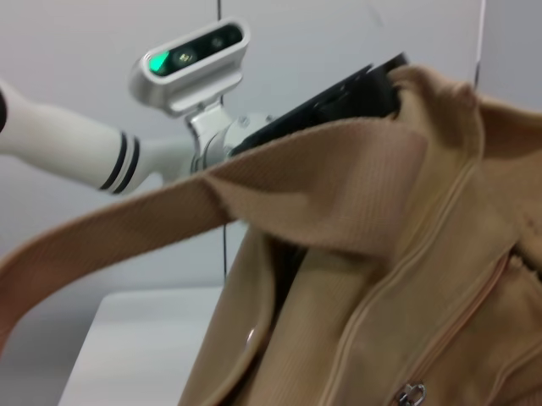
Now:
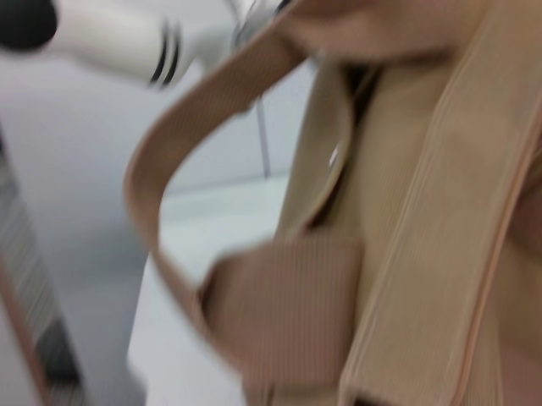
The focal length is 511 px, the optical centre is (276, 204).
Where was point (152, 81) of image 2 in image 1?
[95, 180]
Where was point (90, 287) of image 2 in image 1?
[1, 386]
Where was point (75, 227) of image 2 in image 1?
hidden
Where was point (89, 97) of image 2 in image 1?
[40, 181]
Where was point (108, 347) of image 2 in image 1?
out of view
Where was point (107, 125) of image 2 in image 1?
[53, 212]
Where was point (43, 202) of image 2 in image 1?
out of view
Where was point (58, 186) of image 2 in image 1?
out of view
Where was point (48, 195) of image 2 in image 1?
out of view
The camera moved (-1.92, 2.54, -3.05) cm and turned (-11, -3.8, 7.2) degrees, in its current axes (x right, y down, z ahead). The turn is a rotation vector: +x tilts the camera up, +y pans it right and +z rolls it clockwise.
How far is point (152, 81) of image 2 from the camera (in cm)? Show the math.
In image 1: (95, 180)
Lens distortion: small
With the camera's turn undone = (95, 180) rotated by (11, 3.8, -7.2) degrees = (121, 103)
Disparity in x = 121 - 152 = -31 px
Pixels from centre = 121 - 276 = -155 px
Depth = (focal length × move right - pixels from centre × move ahead) / disparity = (511 × (-1.92) - (-155) × (-3.05)) / (-31) = (-981.12 - 472.75) / (-31) = -1453.87 / (-31) = 46.9 cm
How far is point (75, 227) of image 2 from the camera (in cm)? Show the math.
In image 1: hidden, so can't triangulate
Depth by eye ≈ 86.1 cm
